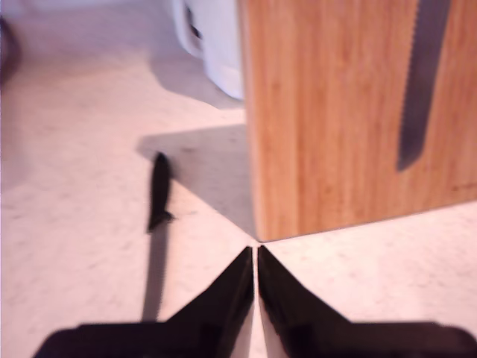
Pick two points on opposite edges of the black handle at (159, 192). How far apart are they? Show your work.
Real size ≈ 2.0 cm
Edges: (151, 192), (169, 193)
Size in pixels = sqrt((169 - 151)^2 + (193 - 192)^2) = 18 px
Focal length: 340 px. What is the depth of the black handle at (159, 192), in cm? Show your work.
Distance = focal length * real size / size in pixels = 340 * 2.0 / 18 = 37.8 cm
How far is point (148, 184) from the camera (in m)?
0.38
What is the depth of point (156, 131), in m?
0.45
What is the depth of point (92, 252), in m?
0.32
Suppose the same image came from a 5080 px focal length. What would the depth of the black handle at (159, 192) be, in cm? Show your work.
Distance = focal length * real size / size in pixels = 5080 * 2.0 / 18 = 564.4 cm
